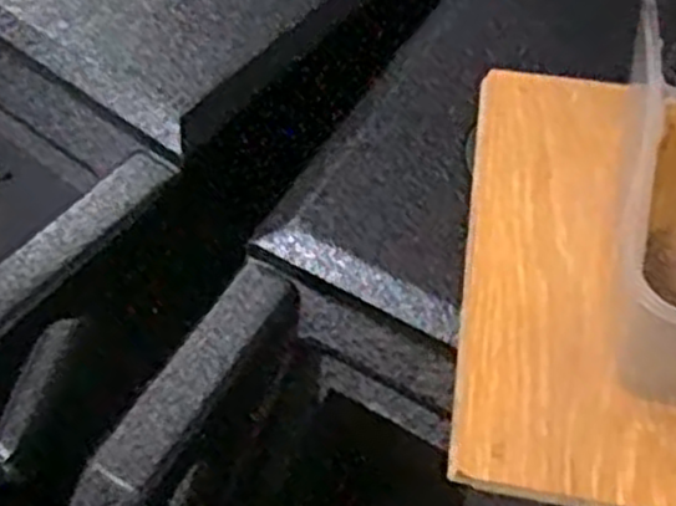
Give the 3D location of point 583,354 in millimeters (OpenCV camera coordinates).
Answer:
(91, 38, 350)

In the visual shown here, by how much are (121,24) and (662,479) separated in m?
0.322

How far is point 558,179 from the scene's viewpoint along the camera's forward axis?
1.308 ft

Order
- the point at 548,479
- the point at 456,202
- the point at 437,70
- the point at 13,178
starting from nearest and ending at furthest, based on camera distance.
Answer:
the point at 548,479 → the point at 456,202 → the point at 437,70 → the point at 13,178

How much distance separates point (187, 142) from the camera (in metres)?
0.426

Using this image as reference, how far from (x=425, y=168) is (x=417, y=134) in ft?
0.065

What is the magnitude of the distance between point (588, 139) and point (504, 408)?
0.138 meters

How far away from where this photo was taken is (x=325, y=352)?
401mm

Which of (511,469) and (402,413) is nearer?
(511,469)

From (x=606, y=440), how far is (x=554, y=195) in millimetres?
110

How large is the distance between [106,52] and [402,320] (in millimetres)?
200

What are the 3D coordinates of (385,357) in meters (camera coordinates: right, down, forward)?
(0.020, 0.044, 0.392)

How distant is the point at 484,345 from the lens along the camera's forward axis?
0.351 m

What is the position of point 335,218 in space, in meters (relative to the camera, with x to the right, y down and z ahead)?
(-0.001, -0.015, 0.397)

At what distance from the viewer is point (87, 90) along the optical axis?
437 mm

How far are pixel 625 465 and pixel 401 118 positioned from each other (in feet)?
0.596

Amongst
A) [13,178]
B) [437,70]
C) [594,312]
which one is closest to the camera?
[594,312]

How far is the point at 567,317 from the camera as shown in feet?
1.180

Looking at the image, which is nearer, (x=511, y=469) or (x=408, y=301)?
(x=511, y=469)

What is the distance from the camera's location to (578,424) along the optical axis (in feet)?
1.096

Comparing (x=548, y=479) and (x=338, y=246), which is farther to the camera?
(x=338, y=246)

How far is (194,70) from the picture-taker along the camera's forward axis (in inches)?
17.47

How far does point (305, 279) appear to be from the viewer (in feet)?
1.285
